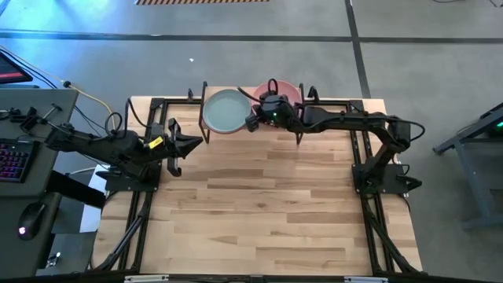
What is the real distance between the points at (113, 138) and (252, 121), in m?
0.402
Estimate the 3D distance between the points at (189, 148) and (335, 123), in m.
0.419
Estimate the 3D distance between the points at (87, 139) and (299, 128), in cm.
62.2
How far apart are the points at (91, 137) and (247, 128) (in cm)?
47.3
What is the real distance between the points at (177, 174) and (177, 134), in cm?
11.5
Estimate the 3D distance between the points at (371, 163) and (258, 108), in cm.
45.5
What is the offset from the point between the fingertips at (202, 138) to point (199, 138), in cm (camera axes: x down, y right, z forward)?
0.0, -0.8, -0.6
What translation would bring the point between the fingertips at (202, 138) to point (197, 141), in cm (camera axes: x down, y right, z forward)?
0.9, -1.2, -0.6
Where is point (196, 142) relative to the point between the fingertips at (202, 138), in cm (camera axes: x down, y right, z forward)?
1.1, -1.7, -0.7
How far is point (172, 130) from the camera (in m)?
0.737
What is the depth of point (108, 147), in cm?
72.5
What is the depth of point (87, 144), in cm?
73.0
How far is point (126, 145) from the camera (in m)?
0.630
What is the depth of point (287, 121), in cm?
75.5
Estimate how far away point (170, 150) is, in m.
0.699
